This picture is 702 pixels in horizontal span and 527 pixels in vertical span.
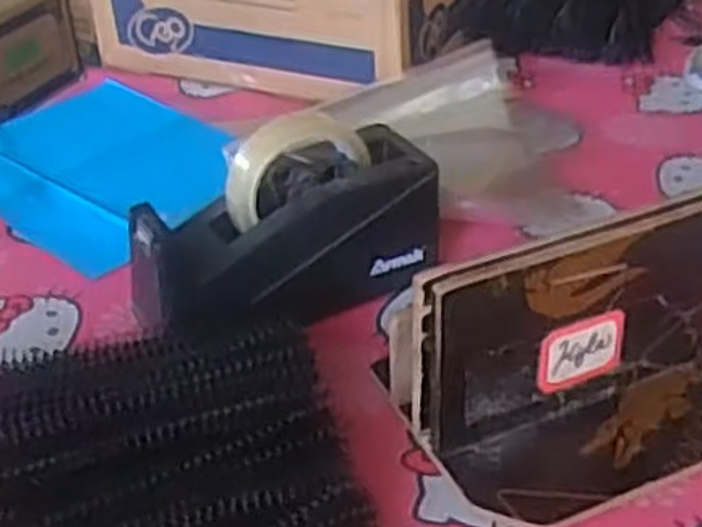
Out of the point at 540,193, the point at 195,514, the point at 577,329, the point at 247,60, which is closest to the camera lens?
the point at 195,514

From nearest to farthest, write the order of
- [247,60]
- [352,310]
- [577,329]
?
1. [577,329]
2. [352,310]
3. [247,60]

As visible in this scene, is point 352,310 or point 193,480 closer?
point 193,480

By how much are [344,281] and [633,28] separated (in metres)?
0.541

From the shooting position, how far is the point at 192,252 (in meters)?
0.630

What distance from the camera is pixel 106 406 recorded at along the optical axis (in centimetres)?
56.2

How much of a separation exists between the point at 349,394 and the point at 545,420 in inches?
4.54

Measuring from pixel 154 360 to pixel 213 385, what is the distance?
0.046m

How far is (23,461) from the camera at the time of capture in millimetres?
525

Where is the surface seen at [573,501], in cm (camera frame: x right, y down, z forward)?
(11.5, 12.3, 53.6)

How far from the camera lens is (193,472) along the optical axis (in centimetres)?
53.0

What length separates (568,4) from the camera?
3.401ft

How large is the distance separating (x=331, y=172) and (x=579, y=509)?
272 millimetres

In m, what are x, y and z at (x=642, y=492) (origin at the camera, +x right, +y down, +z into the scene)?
(0.155, 0.121, 0.549)

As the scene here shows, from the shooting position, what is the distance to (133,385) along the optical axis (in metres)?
0.581

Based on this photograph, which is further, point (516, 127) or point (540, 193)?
point (516, 127)

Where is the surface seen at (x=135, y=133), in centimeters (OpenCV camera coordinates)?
(-19.8, -11.9, 93.0)

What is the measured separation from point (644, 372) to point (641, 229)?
0.105m

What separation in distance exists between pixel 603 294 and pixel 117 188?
0.446 m

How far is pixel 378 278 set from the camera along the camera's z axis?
0.683 m

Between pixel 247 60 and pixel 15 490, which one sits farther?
pixel 247 60

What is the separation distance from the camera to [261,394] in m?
0.573

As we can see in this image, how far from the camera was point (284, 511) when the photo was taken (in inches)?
20.47
